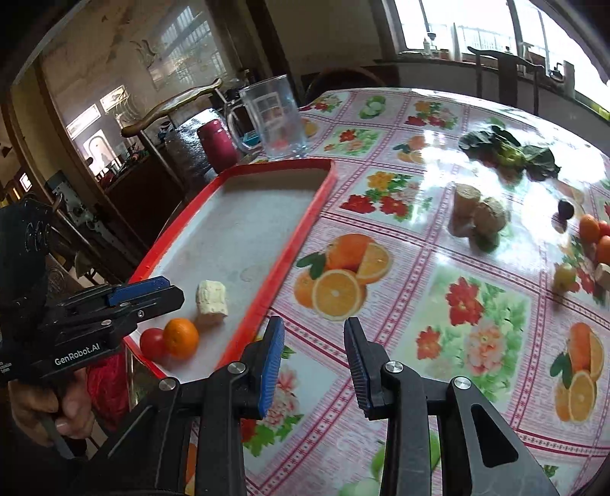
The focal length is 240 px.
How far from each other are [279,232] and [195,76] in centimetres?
356.5

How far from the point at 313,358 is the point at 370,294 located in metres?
0.067

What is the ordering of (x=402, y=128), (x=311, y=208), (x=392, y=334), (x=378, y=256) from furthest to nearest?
(x=402, y=128)
(x=311, y=208)
(x=378, y=256)
(x=392, y=334)

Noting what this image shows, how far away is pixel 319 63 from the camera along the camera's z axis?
131.4 cm

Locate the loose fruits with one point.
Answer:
(595, 232)

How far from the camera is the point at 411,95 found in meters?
0.364

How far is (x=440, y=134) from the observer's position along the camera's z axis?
0.306 meters

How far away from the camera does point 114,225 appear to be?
867 millimetres

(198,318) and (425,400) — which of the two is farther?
(198,318)

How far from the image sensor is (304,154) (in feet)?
1.237

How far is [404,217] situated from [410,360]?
144 millimetres

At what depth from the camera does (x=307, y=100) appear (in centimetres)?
160.7

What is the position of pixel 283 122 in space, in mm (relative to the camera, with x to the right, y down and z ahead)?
(-45, -224, 327)

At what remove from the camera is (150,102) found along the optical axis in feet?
7.341

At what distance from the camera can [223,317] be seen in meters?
0.195

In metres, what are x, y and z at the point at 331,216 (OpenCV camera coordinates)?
(0.022, -0.050, 0.256)

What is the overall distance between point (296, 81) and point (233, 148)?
1.485m
